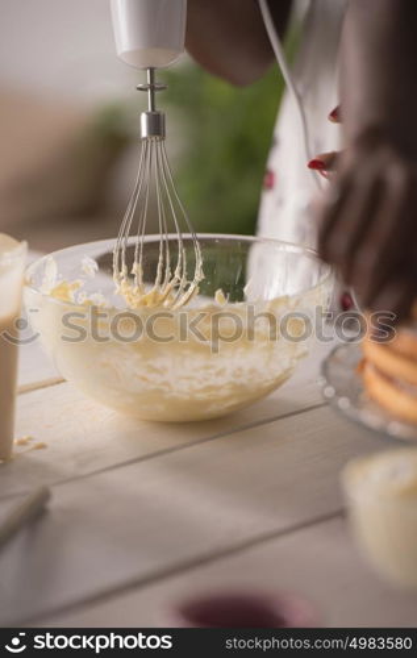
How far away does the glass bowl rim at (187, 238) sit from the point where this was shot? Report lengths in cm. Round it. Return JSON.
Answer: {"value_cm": 124}
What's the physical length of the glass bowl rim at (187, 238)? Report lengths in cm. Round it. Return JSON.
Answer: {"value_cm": 24}
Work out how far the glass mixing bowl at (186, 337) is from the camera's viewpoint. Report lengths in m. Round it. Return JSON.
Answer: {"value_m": 1.06}
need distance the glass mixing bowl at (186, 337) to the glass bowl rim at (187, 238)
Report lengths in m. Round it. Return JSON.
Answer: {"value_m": 0.19}
